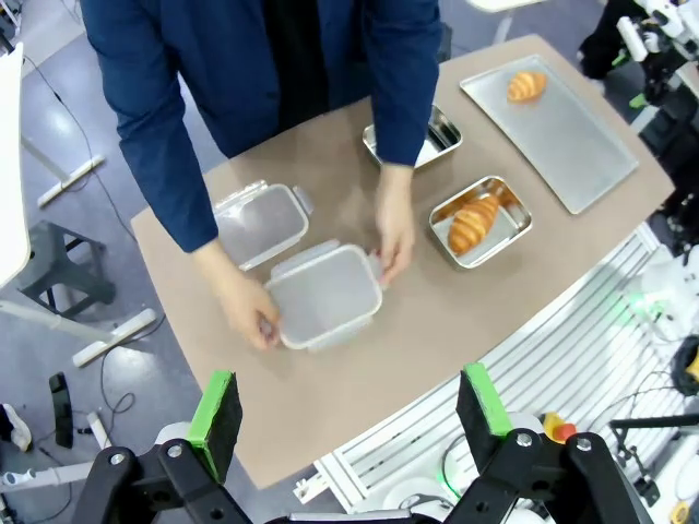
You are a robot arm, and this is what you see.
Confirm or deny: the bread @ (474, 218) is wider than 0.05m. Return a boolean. true
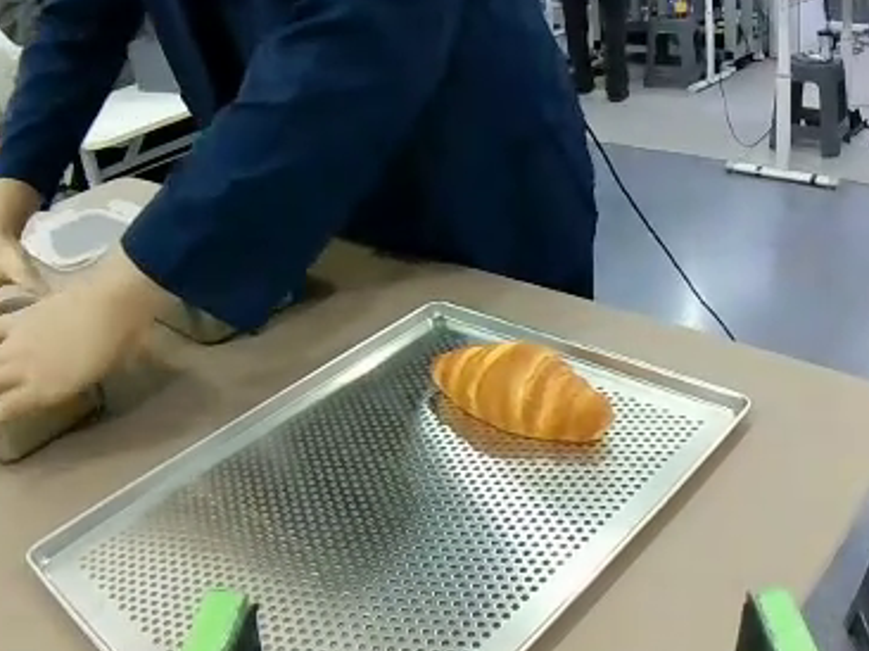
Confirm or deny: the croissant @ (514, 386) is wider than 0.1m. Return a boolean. false
